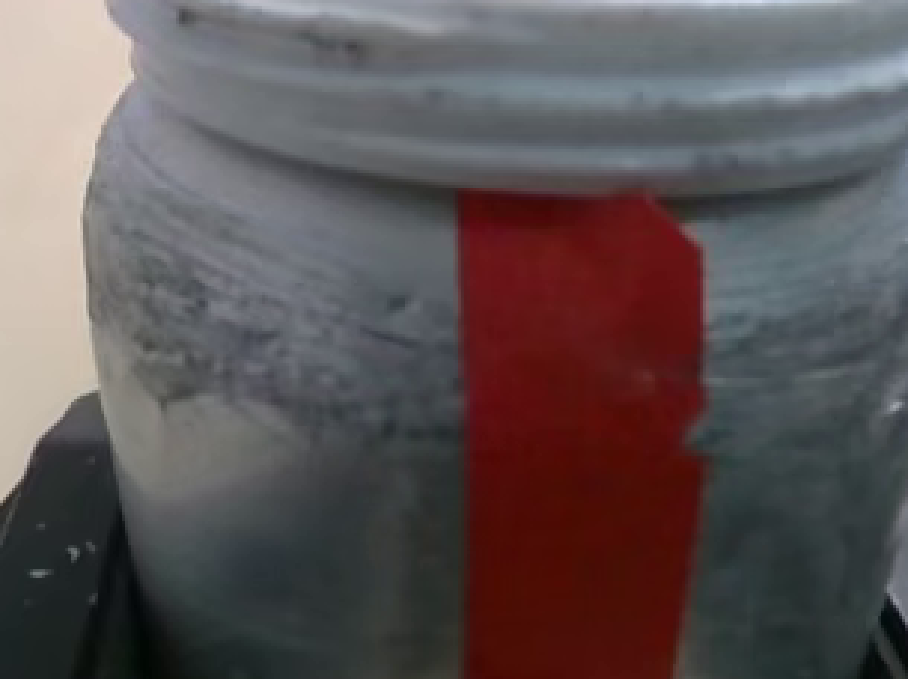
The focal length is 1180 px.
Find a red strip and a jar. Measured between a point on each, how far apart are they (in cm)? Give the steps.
Red strip: pixel (579, 287), depth ≈ 5.2 cm
Jar: pixel (519, 248), depth ≈ 5.2 cm
Offset across the image ≈ 0.3 cm
Depth offset = 5.2 - 5.2 = 0.0 cm
Distance = sqrt(offset across the image^2 + depth offset^2) = sqrt(0.3^2 + 0.0^2) = 0.3 cm
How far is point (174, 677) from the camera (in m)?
0.066
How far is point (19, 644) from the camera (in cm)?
6.2
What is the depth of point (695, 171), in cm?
5.2
